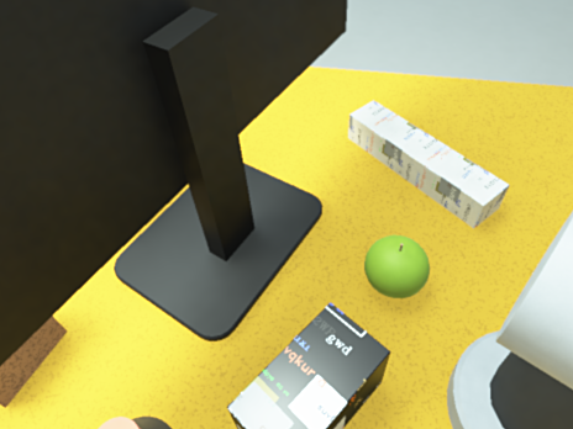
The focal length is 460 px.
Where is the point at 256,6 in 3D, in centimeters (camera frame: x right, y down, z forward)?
(-2.8, -19.1, 40.9)

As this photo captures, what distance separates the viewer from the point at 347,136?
0.649m

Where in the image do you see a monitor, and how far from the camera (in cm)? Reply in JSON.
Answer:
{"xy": [78, 111], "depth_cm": 29.5}

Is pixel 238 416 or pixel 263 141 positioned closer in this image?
pixel 238 416

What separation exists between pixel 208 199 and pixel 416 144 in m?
0.281

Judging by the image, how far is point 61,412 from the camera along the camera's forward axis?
43.4cm

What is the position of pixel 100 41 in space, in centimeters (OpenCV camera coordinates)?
(-12.1, -11.3, 28.6)

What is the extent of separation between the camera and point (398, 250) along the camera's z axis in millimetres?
457

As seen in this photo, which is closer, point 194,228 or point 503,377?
point 503,377

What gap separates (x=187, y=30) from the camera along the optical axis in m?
0.320

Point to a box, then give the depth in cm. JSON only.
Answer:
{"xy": [427, 163], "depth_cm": 54.9}

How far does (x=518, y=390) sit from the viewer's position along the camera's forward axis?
1.128 ft

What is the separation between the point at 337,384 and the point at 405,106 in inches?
17.72

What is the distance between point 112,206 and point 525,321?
0.966ft

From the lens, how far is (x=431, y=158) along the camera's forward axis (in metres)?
0.554

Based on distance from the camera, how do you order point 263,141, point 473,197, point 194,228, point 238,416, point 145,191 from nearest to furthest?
point 238,416 < point 145,191 < point 473,197 < point 194,228 < point 263,141

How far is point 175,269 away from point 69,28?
0.304 meters

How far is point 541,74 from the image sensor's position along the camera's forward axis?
2.167 metres

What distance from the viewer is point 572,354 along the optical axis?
25.2 centimetres
